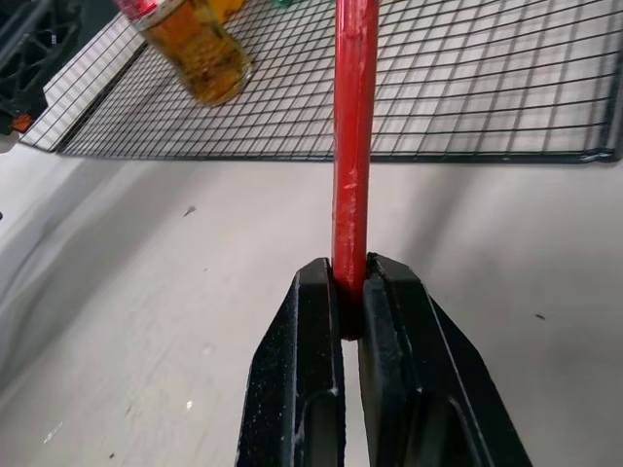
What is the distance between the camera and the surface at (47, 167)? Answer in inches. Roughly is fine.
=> Around 16 in.
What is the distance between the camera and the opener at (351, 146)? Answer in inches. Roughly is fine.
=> Around 3 in.
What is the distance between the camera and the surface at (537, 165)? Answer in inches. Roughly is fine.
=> Around 6 in.
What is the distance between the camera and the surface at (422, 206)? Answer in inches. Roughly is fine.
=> Around 6 in.
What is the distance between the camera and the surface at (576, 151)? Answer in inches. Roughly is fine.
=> Around 6 in.
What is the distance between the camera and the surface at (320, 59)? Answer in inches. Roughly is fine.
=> Around 10 in.
